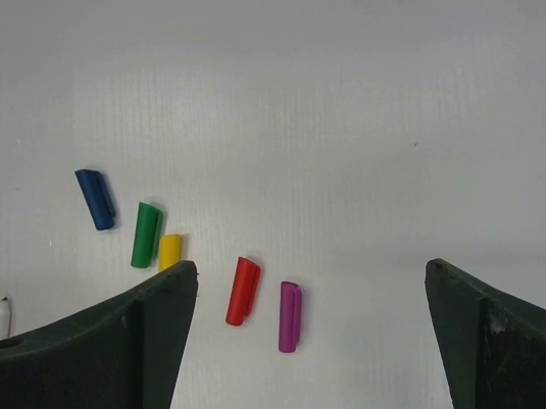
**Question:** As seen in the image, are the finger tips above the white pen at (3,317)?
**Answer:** Yes.

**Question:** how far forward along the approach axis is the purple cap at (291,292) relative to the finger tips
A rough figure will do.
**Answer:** 4 centimeters.

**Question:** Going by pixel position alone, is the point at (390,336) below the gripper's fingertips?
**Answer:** Yes.

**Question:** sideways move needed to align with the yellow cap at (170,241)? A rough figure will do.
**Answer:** Left by 9 centimeters.

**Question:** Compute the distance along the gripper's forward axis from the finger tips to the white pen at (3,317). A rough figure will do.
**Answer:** 4 centimeters.

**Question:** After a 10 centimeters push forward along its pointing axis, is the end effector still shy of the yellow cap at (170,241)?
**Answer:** No.

